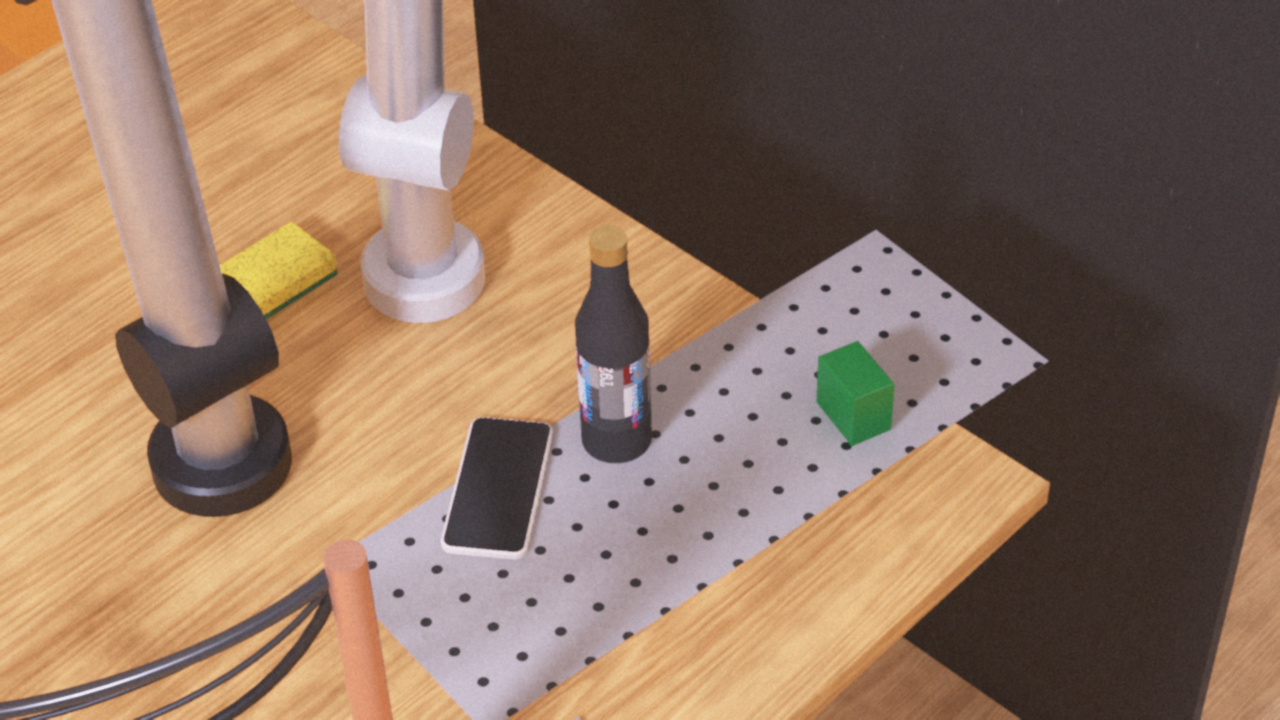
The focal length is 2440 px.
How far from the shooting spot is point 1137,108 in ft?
7.330

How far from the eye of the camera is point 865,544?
1.981 metres

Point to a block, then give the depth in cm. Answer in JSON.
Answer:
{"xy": [855, 393], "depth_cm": 201.7}

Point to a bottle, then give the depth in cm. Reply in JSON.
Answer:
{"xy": [613, 356], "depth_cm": 195.5}

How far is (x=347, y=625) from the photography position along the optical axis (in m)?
1.585

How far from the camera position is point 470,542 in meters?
1.981

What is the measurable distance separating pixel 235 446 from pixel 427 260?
10.20 inches

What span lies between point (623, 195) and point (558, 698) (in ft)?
3.773

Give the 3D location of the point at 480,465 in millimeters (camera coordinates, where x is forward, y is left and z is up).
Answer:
(2038, 133, -88)

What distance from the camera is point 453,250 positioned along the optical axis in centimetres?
216.3

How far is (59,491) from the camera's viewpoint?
6.693 ft

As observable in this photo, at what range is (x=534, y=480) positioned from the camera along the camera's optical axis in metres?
2.026

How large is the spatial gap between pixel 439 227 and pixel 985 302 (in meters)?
0.686

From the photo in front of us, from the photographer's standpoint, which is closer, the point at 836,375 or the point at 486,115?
the point at 836,375

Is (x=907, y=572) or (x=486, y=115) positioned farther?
(x=486, y=115)

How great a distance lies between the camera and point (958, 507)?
78.99 inches

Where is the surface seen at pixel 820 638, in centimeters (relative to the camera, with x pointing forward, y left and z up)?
(191.6, -14.2, -21.8)

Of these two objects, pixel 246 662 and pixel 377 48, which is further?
pixel 377 48

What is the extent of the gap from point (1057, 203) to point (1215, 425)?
0.881 ft
